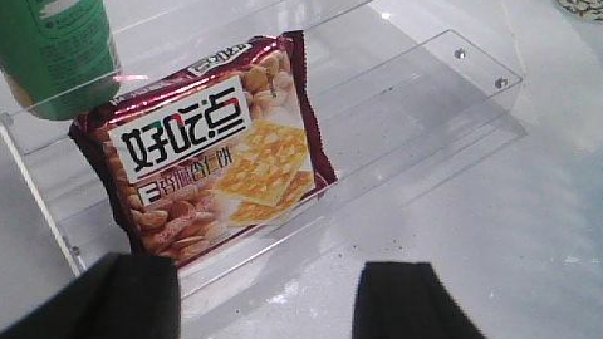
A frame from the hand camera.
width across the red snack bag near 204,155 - 137 millimeters
